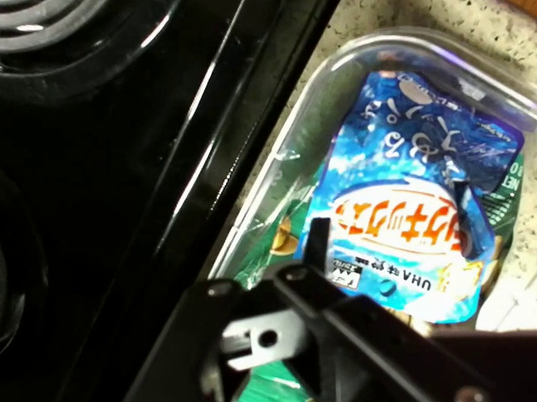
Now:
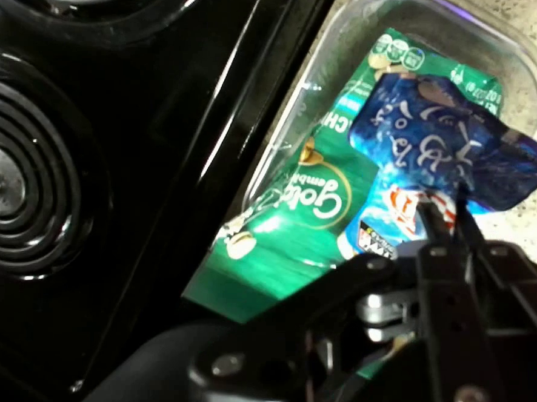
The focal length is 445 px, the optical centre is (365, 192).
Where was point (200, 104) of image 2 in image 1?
[152, 171]
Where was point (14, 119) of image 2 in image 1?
out of view
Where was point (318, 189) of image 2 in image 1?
hidden
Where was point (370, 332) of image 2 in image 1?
moved
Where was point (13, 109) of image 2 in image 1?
out of view
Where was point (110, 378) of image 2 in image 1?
out of view
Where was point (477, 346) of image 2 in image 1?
on the gripper
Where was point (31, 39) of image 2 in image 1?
out of view
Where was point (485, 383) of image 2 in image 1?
on the gripper
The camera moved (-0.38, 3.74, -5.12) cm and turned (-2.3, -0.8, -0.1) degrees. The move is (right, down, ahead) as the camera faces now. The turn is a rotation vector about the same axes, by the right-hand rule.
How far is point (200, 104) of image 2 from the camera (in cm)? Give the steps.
Same point in image 1: (152, 171)
Lens distortion: small
Corrected for the turn = (152, 171) rotated by (2.3, 0.8, 0.1) degrees = (159, 153)
Disparity in y = 153 - 104 = 49 px
Pixels from centre = 153 - 192 = -39 px
Depth = (focal length · move down - pixels from centre · move ahead) / disparity = (445 · 3.74 - (-39) · (-5.12)) / 49 = (1664.3 - 199.68) / 49 = 1464.62 / 49 = 29.9 cm
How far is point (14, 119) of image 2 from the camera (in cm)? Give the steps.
Same point in image 1: out of view, so can't triangulate
Depth by eye ≈ 31.5 cm
